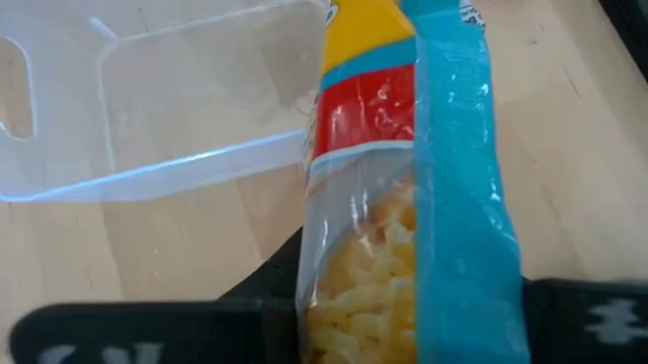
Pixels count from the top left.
Looking at this photo, what's the depth of the pale blue-orange packet at 405,202?
=> 2.3 in.
I wonder if the spot at 245,169 is further away from the camera than the spot at 513,332. True or false?
=> True.
How far does the spot at 375,81 lie from the point of view of this shot?
=> 2.6 in.
distance from the spot at 375,81 to the pale blue-orange packet at 405,202?
=> 1.0 in.
How far from the camera would you say the spot at 20,114 is?
=> 9.2 in.
Tell me the distance between the camera and the spot at 605,113.
=> 8.6 in.
Would the spot at 80,217 be more than 21 in from the camera in this shot? True or false?
=> False.
